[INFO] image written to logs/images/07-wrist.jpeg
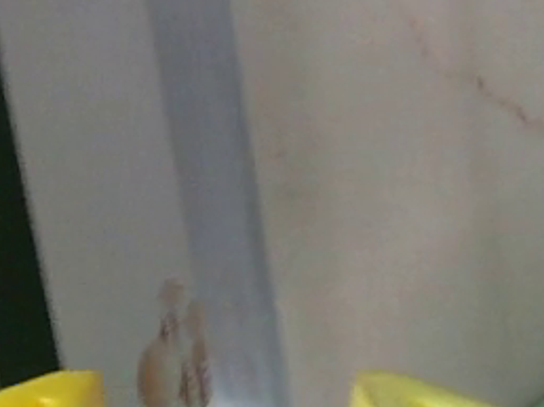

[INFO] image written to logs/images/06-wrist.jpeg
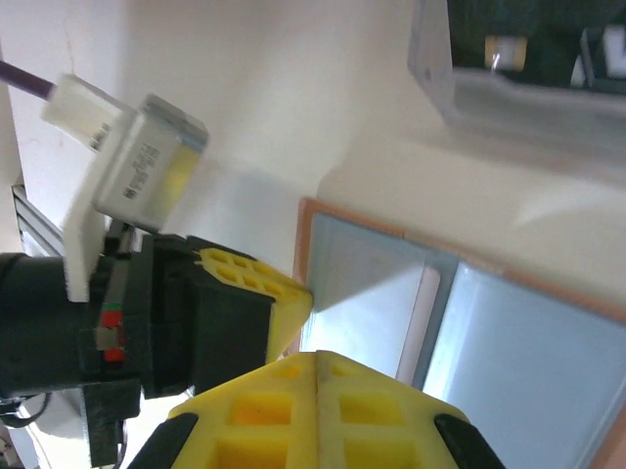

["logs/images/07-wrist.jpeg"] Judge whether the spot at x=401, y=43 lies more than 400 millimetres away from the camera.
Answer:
No.
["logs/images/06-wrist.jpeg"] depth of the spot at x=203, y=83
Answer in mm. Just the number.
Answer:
232
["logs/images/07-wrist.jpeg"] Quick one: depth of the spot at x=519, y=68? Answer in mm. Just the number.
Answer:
171
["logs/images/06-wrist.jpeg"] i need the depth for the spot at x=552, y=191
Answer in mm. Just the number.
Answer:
129
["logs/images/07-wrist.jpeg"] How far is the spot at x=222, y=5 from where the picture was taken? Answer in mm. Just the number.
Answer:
163
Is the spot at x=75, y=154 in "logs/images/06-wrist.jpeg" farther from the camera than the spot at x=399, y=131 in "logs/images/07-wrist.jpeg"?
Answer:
Yes.
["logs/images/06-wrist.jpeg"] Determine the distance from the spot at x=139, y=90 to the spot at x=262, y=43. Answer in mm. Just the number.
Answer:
132
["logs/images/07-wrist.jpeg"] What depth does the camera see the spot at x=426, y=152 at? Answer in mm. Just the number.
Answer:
176
